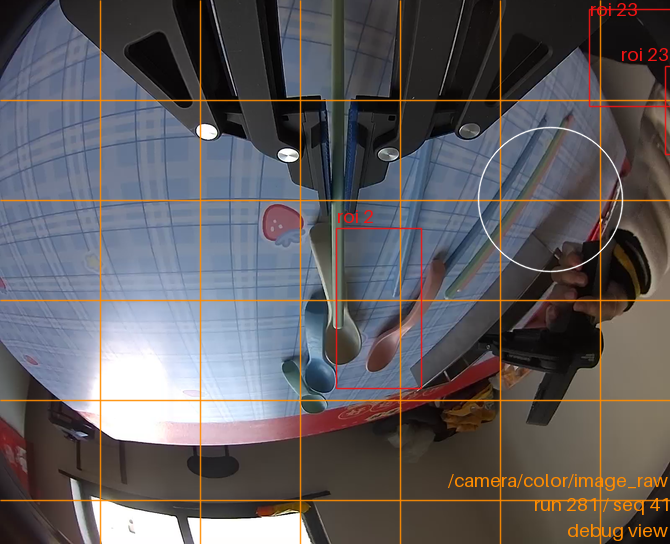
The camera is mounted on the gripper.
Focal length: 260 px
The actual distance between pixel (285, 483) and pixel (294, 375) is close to one hundred thirteen centimetres.
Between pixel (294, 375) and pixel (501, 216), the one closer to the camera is pixel (501, 216).
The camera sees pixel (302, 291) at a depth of nineteen centimetres.
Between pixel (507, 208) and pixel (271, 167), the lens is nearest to pixel (271, 167).
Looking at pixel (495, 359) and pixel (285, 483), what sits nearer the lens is pixel (495, 359).
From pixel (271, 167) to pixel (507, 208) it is twenty centimetres.
